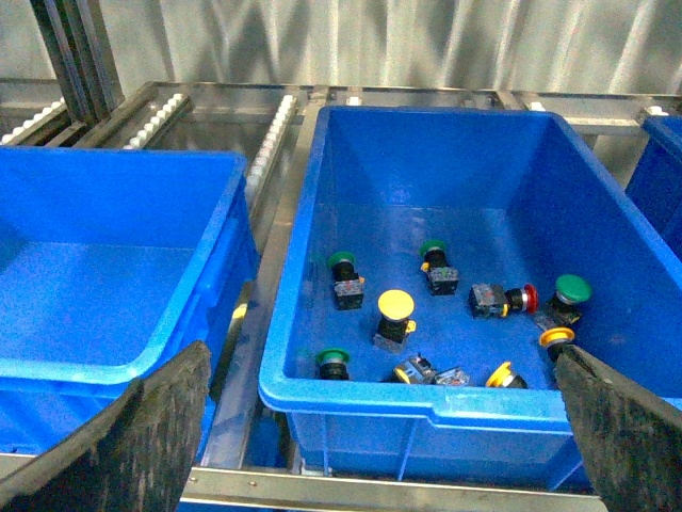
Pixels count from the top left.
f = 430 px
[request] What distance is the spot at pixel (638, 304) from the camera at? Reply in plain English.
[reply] Seen from the camera, the spot at pixel (638, 304) lies at a depth of 40.1 cm.
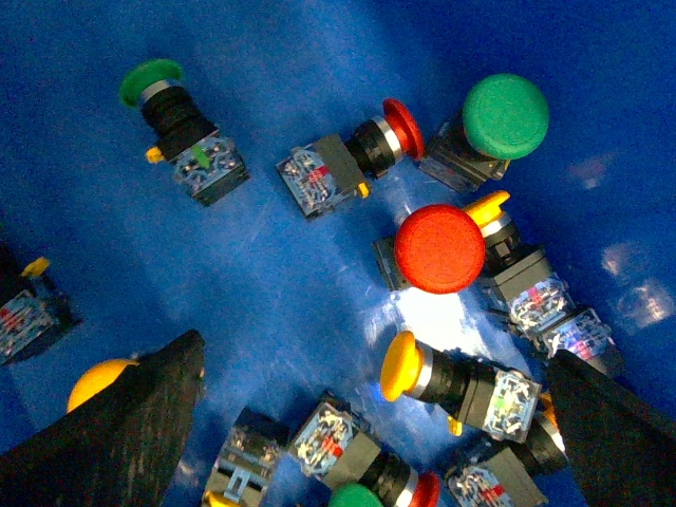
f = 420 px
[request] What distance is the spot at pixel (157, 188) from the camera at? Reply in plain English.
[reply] Seen from the camera, the spot at pixel (157, 188) lies at a depth of 24.4 cm.
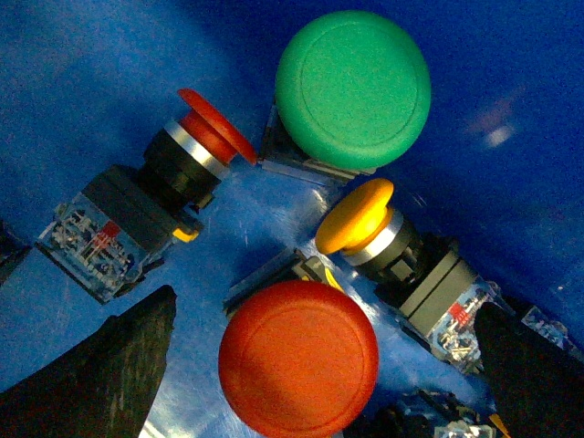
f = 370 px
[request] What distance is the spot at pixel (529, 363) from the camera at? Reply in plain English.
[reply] Seen from the camera, the spot at pixel (529, 363) lies at a depth of 7.9 cm.
